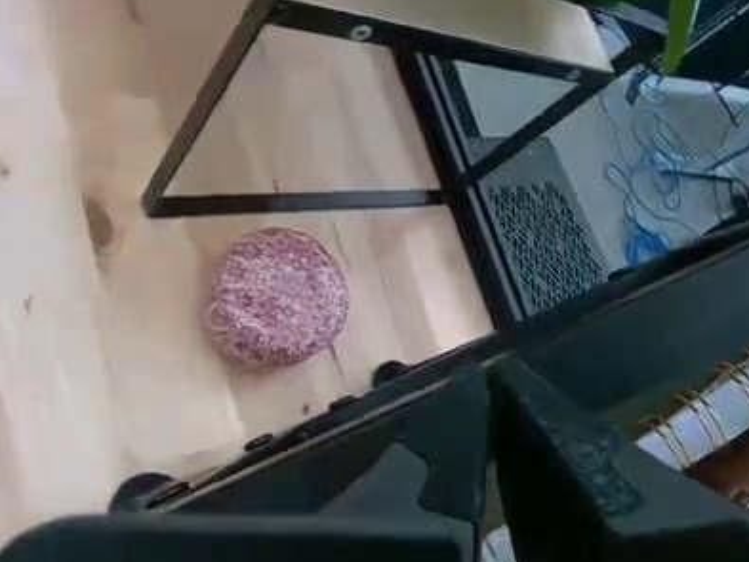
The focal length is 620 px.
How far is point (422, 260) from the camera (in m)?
0.391
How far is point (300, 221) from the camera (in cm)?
34.4
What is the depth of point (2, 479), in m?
0.221
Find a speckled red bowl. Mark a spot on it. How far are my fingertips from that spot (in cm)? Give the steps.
Where the fingertips would meet: pixel (489, 385), depth: about 10.9 cm
Speckled red bowl: pixel (279, 288), depth: about 27.3 cm
Forward = object depth - fingertip depth = 27.3 - 10.9 = 16.4 cm
Right of the fingertips: about -7.7 cm
Down from the fingertips: about -1.5 cm
Total distance = sqrt(forward^2 + right^2 + down^2) = sqrt(16.4^2 + (-7.7)^2 + (-1.5)^2) = 18.2 cm
